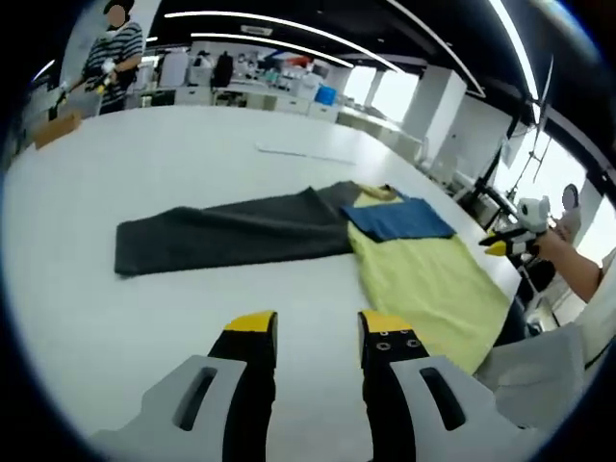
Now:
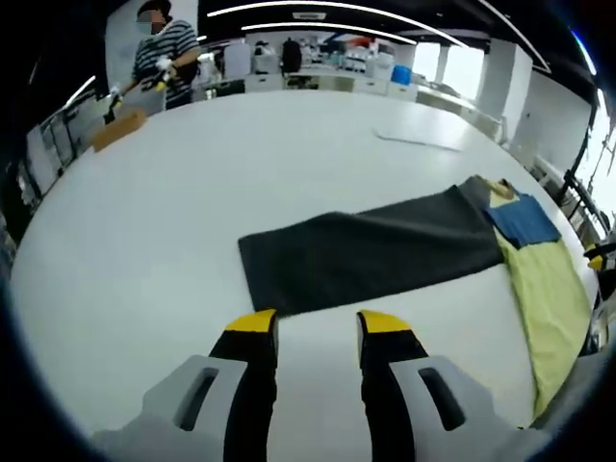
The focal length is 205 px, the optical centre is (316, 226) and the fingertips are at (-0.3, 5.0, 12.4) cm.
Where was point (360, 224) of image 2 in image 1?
[202, 216]
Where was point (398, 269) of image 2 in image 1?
[224, 252]
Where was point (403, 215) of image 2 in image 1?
[247, 210]
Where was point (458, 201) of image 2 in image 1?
[311, 200]
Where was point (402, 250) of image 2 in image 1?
[234, 237]
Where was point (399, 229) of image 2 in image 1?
[236, 221]
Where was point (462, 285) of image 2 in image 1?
[291, 268]
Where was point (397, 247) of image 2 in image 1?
[229, 235]
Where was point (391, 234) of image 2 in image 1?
[226, 224]
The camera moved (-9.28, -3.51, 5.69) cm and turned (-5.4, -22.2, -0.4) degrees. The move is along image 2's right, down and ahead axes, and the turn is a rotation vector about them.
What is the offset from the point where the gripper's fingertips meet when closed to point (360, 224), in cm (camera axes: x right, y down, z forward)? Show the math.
Same point in image 1: (202, 216)
Lens distortion: too large to triangulate
Depth ≈ 20.5 cm
Right of the camera = (x − centre x) × depth / focal length = (360 − 316) × 20.5 / 205 = 4.4 cm
Down from the camera = (y − centre y) × depth / focal length = (224 − 226) × 20.5 / 205 = -0.2 cm
From the fingertips = (right, down, depth) − fingertips = (4.4, -0.2, 20.5) − (-0.3, 5.0, 12.4) = (4.7, -5.2, 8.1) cm
Between the fingers? no
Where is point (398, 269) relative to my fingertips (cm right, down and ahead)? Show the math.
Same point in image 1: (224, 252)
Lens distortion: too large to triangulate
Depth ≈ 17.9 cm
Right of the camera ≈ 7.8 cm
Down from the camera ≈ 4.1 cm
From the fingertips = (right, down, depth) − fingertips = (7.8, 4.1, 17.9) − (-0.3, 5.0, 12.4) = (8.1, -0.9, 5.5) cm
Between the fingers? no
